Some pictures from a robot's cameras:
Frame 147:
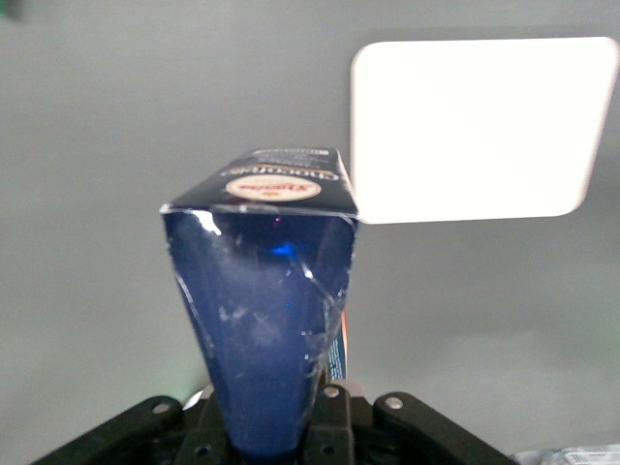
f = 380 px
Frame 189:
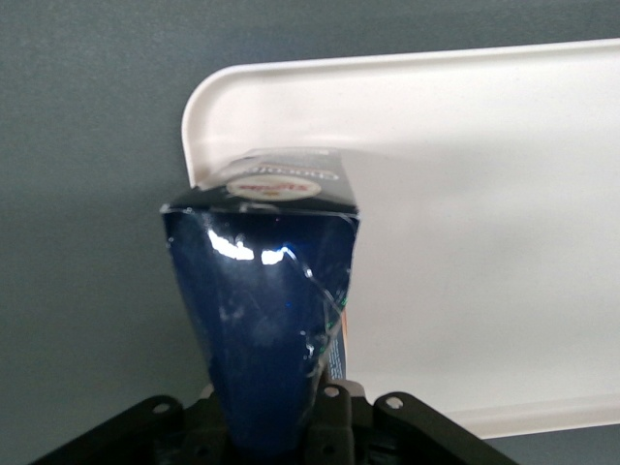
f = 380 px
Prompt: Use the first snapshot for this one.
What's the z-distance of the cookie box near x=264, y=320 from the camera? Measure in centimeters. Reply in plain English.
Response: About 7.8 cm from the camera.

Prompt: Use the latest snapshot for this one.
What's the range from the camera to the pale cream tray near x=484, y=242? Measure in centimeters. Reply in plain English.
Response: 23.7 cm or so.

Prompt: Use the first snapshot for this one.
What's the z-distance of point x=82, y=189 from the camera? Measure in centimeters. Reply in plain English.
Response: 49.5 cm or so.

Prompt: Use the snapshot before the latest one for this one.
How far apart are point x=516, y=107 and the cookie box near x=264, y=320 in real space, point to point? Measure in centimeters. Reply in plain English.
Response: Roughly 50.8 cm.

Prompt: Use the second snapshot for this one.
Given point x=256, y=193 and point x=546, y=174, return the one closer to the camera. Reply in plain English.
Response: It looks like point x=256, y=193 is nearer.

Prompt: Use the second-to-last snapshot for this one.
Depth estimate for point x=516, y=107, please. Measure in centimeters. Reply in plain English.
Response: Approximately 47.0 cm.

